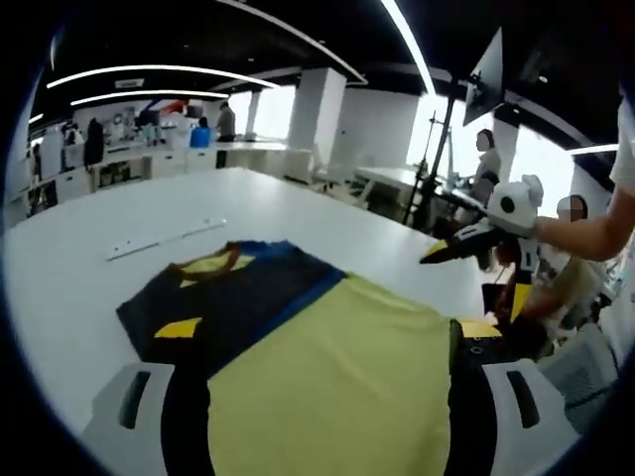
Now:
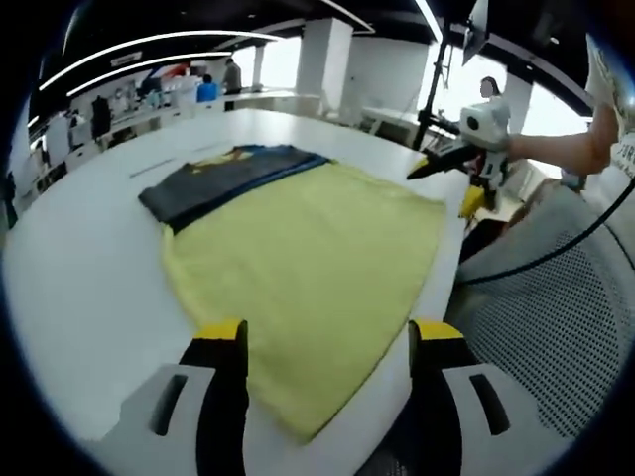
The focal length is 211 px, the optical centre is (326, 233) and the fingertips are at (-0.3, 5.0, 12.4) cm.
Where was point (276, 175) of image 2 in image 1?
[286, 310]
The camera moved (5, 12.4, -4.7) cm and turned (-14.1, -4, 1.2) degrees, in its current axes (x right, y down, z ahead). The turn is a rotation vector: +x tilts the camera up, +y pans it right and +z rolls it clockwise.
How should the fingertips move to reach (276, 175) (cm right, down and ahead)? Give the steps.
In image 1: (286, 310)
Lens distortion: too large to triangulate
Depth by eye ≈ 31.8 cm
Right of the camera ≈ -8.0 cm
Down from the camera ≈ -9.2 cm
From the fingertips = (right, down, depth) - fingertips = (-8.0, -9.2, 31.8) - (-0.3, 5.0, 12.4) = (-7.7, -14.2, 19.4) cm
Would the fingertips close on that exact spot? no
